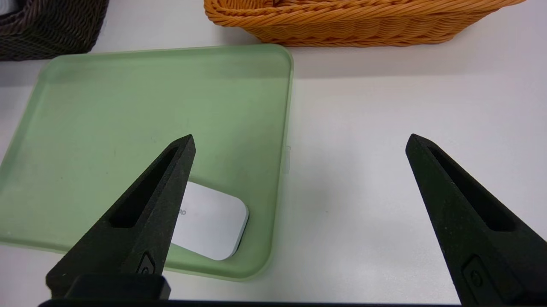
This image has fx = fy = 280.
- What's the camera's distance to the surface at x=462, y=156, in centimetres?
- 26.6 centimetres
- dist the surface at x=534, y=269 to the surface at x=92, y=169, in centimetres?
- 40.8 centimetres
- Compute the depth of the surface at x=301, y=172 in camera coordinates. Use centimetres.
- 29.4 centimetres
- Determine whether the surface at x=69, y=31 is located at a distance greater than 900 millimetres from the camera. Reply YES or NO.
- NO
